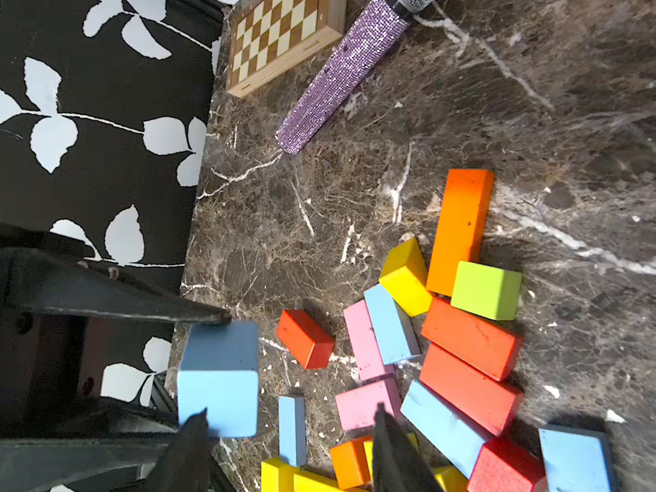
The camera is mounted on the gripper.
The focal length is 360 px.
### Suppose a toss meant for the blue block at (217, 373) hit the orange block at (471, 183) instead. Did it go wide to the left or right of the target, as seen by the camera?
right

### To drag a cursor across this photo from the red cube at (506, 485) to the blue block at (217, 373), which way would you move the mouse, right or left?
left

### If a background remover erased everything farther away than the nearer of the blue block at (217, 373) and the red cube at (506, 485), would the blue block at (217, 373) survive?
yes

### Would the centre of the photo get closer to the red cube at (506, 485) if the red cube at (506, 485) were nudged slightly leftward?
yes

### Is the orange block at (471, 183) closer to the image's left edge than to its right edge?
no

### If depth is the z coordinate along the optical axis, pointing away from the lens, is the depth of the red cube at (506, 485) higher than that of the blue block at (217, 373)?
yes

